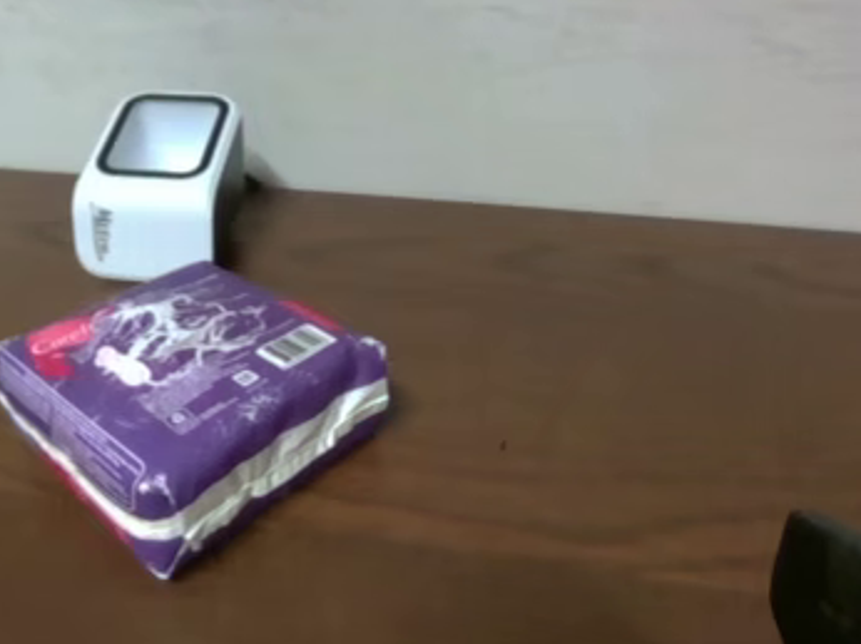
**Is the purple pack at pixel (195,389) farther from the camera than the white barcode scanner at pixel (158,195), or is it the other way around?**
The white barcode scanner is the more distant one.

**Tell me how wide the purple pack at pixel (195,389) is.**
I'd estimate 4.7 inches.

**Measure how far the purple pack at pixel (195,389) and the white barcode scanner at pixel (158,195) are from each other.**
That's roughly 7.6 inches.

